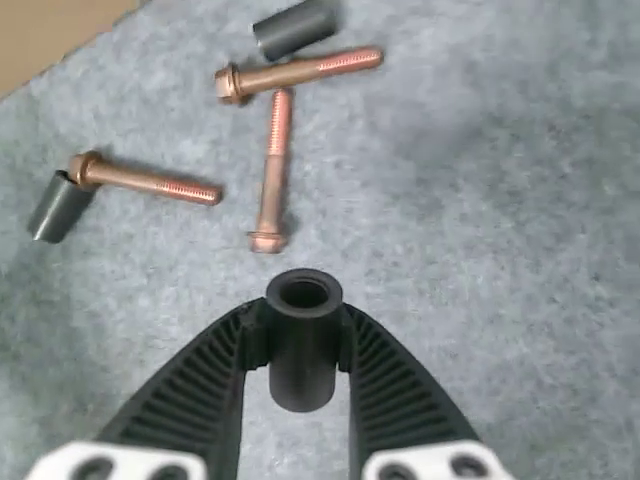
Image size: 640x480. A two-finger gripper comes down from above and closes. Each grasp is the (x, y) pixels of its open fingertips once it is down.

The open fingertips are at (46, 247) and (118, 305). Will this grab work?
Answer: No

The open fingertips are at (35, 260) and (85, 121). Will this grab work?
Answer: Yes

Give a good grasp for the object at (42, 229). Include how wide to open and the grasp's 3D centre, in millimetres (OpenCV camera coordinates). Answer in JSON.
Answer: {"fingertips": [[96, 139], [121, 208]], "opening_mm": 38, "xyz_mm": [-113, -34, 230]}

